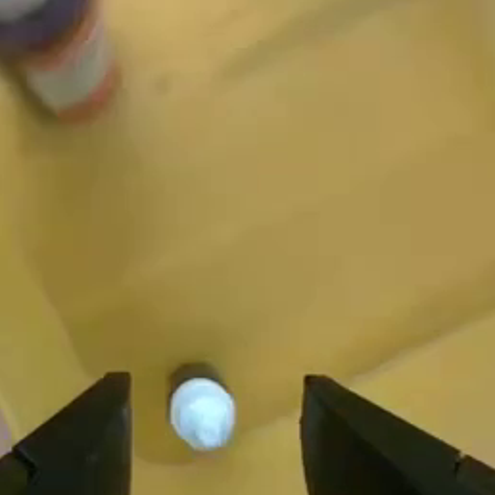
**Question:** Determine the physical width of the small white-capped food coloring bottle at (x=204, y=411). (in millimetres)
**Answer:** 19mm.

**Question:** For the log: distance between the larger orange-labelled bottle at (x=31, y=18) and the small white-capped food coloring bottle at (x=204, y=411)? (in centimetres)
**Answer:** 10.8cm.

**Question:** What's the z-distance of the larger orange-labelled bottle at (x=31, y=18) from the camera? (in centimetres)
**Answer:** 10.9cm.

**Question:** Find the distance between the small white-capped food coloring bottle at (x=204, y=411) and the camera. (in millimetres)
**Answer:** 172mm.

